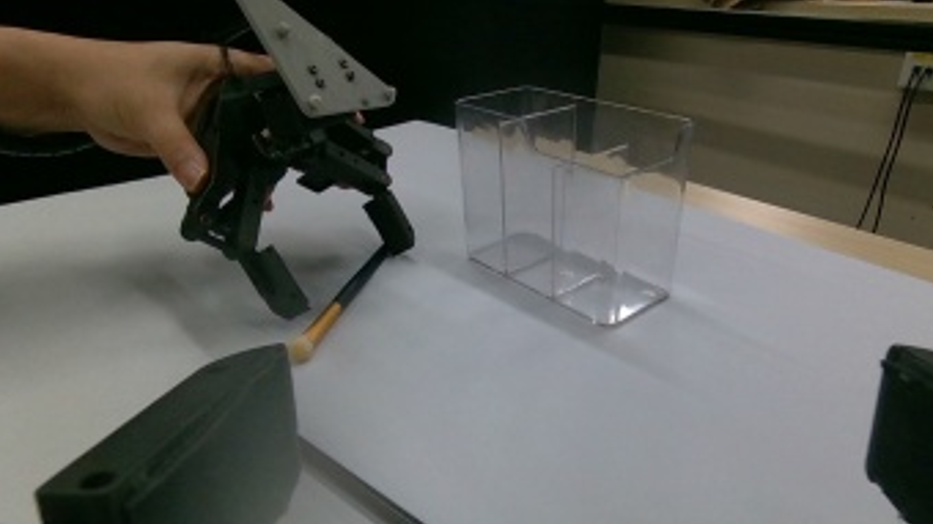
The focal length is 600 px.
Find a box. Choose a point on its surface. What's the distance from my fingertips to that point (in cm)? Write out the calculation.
Where the fingertips would meet: pixel (573, 360), depth: about 11.2 cm
Box: pixel (605, 176), depth: about 27.7 cm
Ahead = object depth - fingertip depth = 27.7 - 11.2 = 16.5 cm
Right of the fingertips: about 2.8 cm
Down from the fingertips: about -7.6 cm
Straight-line distance = sqrt(ahead^2 + right^2 + down^2) = sqrt(16.5^2 + 2.8^2 + (-7.6)^2) = 18.4 cm
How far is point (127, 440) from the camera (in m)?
0.063
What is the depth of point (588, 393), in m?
0.274
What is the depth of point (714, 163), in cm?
158.8
